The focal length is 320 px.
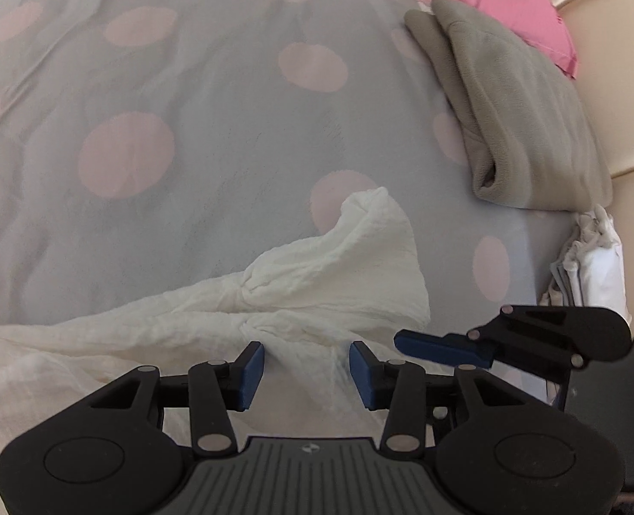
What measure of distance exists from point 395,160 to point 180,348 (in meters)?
0.237

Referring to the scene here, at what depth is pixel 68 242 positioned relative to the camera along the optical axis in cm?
16.2

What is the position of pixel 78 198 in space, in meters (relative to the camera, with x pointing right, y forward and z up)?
(-0.158, 0.169, 0.042)

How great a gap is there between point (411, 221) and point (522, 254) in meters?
0.189

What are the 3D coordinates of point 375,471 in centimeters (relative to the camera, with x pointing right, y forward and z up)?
(1.1, 5.1, -4.1)

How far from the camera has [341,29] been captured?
0.303 meters

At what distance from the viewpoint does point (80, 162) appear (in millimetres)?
173

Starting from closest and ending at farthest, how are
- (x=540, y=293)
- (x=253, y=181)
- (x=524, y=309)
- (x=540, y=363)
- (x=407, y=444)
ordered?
1. (x=407, y=444)
2. (x=540, y=363)
3. (x=524, y=309)
4. (x=253, y=181)
5. (x=540, y=293)

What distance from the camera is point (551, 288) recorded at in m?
0.334

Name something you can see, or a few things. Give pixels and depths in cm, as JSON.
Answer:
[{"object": "white garment", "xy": [334, 283], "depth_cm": 18.1}, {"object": "spotted bedspread", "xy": [222, 128], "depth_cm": 22.1}]

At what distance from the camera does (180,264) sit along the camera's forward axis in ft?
0.626

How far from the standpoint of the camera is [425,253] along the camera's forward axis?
0.272 m

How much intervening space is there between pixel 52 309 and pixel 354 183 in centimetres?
24.0

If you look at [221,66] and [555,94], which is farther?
[555,94]

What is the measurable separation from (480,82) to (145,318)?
0.388 meters

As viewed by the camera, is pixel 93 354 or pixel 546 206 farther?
pixel 546 206

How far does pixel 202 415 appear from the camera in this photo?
6.8cm

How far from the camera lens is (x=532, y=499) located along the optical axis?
3.6 cm
